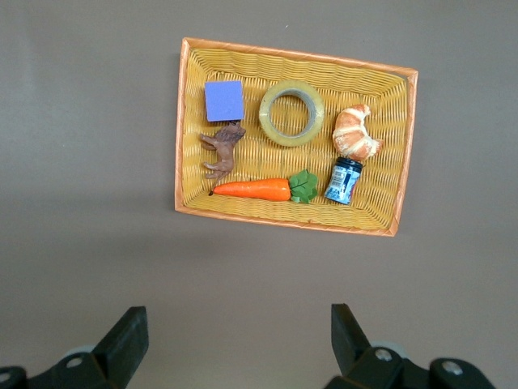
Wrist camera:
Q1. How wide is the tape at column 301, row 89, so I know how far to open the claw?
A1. 10.8 centimeters wide.

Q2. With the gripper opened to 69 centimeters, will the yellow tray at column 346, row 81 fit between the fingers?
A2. yep

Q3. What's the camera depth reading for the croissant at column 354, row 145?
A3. It's roughly 54.4 centimeters from the lens.

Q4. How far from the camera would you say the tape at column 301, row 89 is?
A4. About 52.2 centimeters from the camera.

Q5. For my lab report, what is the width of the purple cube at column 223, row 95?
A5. It's about 5.9 centimeters across.

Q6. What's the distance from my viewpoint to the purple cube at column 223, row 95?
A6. It's roughly 50.4 centimeters from the lens.

